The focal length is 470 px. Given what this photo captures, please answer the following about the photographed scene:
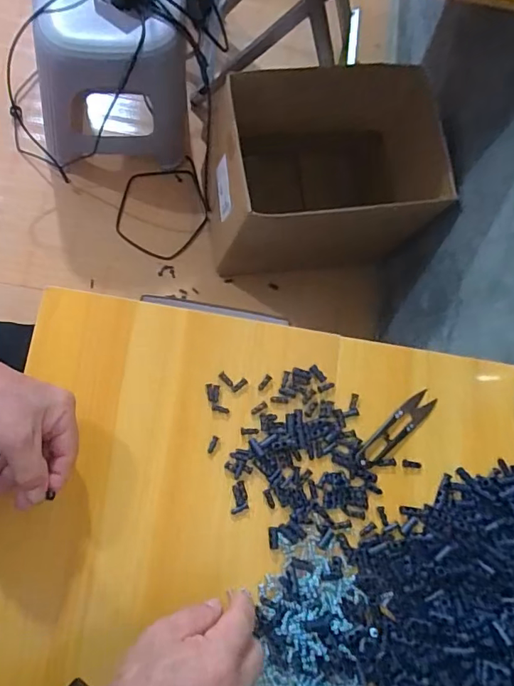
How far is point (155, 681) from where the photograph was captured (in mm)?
308

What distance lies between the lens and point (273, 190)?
1123mm

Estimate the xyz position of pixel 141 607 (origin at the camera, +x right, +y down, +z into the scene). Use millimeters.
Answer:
(-106, 227, 395)

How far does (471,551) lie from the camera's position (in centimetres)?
46.9

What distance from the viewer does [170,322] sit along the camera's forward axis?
0.448 m

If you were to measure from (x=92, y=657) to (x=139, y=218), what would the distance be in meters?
0.848

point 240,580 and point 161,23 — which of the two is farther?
point 161,23

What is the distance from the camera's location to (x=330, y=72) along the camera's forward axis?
89.1cm

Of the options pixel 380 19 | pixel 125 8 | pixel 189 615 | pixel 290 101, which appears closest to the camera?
pixel 189 615

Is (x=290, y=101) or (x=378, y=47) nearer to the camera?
(x=290, y=101)

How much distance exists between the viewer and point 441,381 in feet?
1.680

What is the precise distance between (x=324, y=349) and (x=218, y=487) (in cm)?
16.7

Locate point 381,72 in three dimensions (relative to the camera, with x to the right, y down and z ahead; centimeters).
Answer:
(20.1, -48.7, 89.8)

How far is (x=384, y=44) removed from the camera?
131.0 centimetres

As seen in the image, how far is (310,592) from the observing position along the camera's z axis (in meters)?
0.424

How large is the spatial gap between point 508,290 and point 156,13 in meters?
0.716

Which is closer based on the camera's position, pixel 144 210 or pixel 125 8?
pixel 125 8

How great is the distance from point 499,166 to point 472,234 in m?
0.109

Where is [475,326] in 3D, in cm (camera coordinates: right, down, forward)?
(29.7, -2.7, 77.5)

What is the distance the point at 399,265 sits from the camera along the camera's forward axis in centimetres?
103.5

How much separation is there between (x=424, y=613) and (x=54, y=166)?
102.0 centimetres

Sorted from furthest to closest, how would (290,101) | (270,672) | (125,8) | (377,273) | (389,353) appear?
(377,273) > (290,101) > (125,8) > (389,353) > (270,672)

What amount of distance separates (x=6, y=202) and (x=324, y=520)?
3.074 ft
